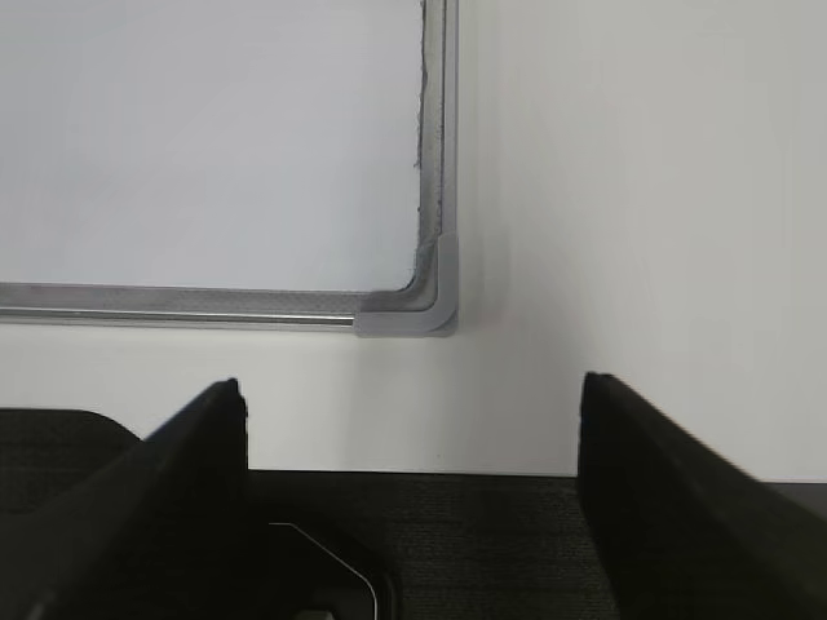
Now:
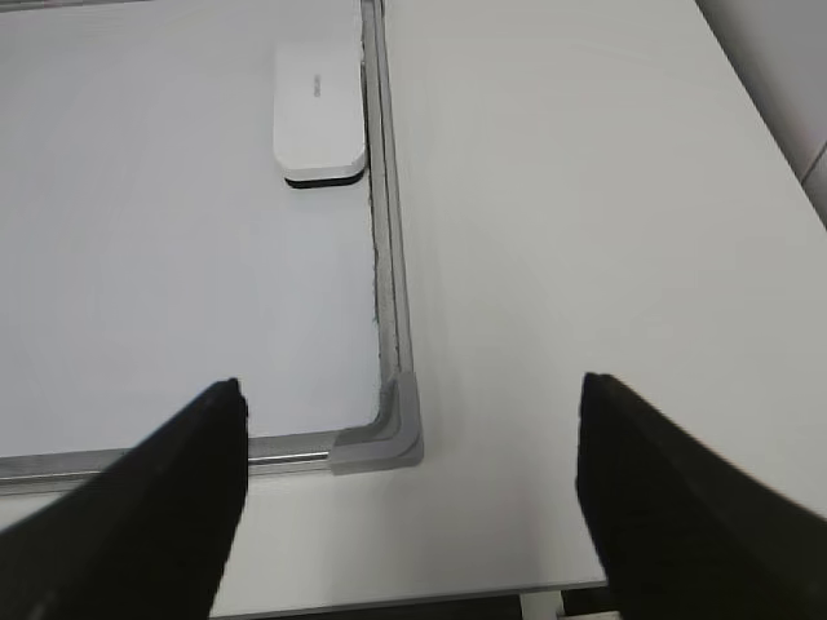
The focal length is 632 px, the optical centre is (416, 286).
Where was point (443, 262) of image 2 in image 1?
[505, 95]
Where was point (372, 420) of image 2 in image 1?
[406, 284]
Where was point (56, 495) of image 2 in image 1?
[60, 327]
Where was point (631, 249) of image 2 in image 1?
[738, 100]
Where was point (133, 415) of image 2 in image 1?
[140, 248]
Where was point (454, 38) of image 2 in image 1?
out of view
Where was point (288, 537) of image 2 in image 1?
[308, 399]
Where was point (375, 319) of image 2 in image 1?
[417, 164]
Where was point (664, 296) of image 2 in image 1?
[767, 166]
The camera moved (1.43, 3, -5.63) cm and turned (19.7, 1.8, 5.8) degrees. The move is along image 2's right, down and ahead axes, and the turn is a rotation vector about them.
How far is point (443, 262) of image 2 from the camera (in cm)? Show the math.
In image 1: (505, 95)
Lens distortion: small
Without the rotation = (505, 95) rotated by (-19.7, -1.8, -5.8) degrees = (473, 311)
Shift in y = 311 - 262 = 49 px
Pixels from centre = 311 - 286 = 25 px
Depth = (focal length * move down - pixels from centre * move ahead) / shift = (632 * 3 - 25 * (-5.63)) / 49 = (1896 - (-140.75)) / 49 = 2036.75 / 49 = 41.6 cm
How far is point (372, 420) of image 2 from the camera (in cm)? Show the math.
In image 1: (406, 284)
Lens distortion: small
Without the rotation = (406, 284) rotated by (-19.7, -1.8, -5.8) degrees = (396, 512)
Shift in y = 512 - 420 = 92 px
Pixels from centre = 512 - 286 = 226 px
Depth = (focal length * move down - pixels from centre * move ahead) / shift = (632 * 3 - 226 * (-5.63)) / 92 = (1896 - (-1272.38)) / 92 = 3168.38 / 92 = 34.4 cm
